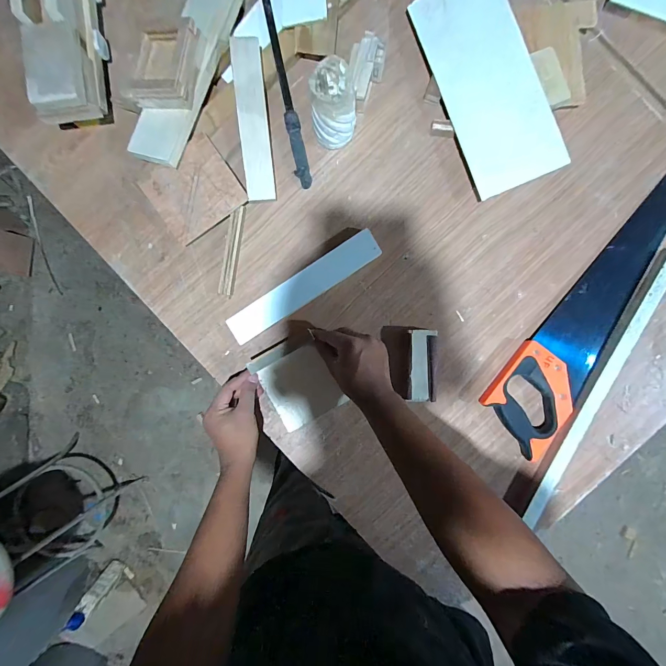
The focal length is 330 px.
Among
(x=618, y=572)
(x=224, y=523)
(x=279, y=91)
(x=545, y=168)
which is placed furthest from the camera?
(x=618, y=572)

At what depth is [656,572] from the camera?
126.0cm

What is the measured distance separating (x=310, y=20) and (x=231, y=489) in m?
0.670

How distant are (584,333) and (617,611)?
4.822 feet

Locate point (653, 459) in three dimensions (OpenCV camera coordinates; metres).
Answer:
(1.212, 0.479, 1.253)

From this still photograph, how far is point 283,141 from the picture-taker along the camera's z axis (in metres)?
0.532

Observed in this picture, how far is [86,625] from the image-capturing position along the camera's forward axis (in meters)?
1.208

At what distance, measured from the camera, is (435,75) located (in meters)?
0.497

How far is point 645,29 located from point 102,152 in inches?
33.88

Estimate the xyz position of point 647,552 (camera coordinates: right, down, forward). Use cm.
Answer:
(120.0, 83.5, 126.1)

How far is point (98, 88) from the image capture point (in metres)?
0.491

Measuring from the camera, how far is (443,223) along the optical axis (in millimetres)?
513

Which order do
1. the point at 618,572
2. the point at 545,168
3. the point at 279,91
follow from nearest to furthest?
the point at 545,168 < the point at 279,91 < the point at 618,572

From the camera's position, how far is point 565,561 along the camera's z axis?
1241mm

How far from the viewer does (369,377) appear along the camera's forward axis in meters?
0.419

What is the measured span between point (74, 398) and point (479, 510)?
1.540m

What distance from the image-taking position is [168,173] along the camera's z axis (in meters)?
0.494

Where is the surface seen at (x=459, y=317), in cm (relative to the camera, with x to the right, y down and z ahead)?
(19.6, -2.4, 51.2)

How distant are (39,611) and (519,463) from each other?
1563mm

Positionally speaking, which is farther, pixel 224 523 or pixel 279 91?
pixel 279 91

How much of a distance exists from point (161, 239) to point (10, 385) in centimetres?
132.3

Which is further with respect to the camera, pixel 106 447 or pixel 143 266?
pixel 106 447

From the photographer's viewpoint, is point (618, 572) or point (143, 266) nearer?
point (143, 266)
